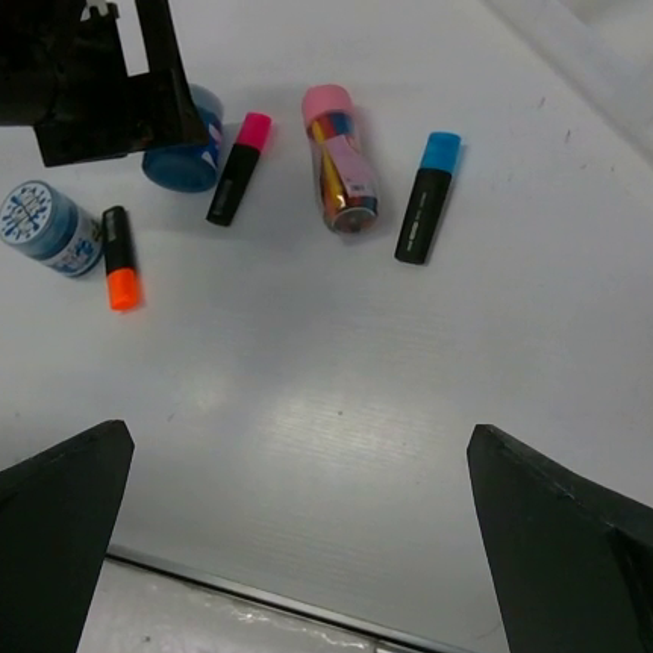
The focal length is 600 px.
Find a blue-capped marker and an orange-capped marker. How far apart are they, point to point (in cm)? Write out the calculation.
Blue-capped marker: pixel (438, 162), depth ~ 45.0 cm
Orange-capped marker: pixel (118, 246), depth ~ 53.9 cm
Difference in the image plane ~ 27.6 cm
Depth difference = 53.9 - 45.0 = 8.9 cm
Distance = sqrt(difference in the image plane**2 + depth difference**2) = sqrt(27.6**2 + 8.9**2) = 29.0 cm
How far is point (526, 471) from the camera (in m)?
0.108
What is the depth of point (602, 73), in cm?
40.4
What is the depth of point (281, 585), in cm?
42.4
